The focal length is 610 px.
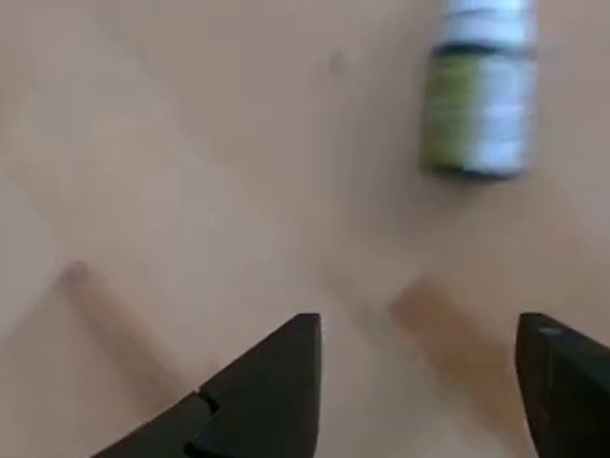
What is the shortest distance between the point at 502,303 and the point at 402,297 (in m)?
0.020

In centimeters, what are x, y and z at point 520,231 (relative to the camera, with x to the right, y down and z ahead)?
(4.4, 0.1, 12.0)

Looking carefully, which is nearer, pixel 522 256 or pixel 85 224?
pixel 522 256

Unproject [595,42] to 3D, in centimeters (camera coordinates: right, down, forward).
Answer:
(5.7, -3.7, 11.5)

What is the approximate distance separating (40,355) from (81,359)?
11mm

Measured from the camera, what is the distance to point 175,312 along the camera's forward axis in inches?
5.54

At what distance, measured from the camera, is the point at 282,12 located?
13.2 cm

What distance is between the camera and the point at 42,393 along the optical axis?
0.495 ft

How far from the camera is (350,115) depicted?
12.9cm

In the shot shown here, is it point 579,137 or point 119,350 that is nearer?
point 579,137

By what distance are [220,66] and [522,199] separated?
7.1 cm

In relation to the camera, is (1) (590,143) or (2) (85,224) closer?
(1) (590,143)

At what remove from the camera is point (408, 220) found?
4.96 inches

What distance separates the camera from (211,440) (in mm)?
64

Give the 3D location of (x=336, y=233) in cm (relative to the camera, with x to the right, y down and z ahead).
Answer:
(0.7, 0.1, 13.0)

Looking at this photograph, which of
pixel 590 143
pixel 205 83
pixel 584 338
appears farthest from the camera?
pixel 205 83

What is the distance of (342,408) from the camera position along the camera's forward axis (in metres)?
0.131

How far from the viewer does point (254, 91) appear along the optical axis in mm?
134

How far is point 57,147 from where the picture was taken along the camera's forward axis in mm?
148

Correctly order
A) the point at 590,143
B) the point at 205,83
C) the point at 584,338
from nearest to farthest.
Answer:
the point at 584,338, the point at 590,143, the point at 205,83

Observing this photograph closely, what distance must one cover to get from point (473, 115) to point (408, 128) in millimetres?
18

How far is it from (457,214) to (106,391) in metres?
0.090

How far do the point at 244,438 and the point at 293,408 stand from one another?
1.8cm
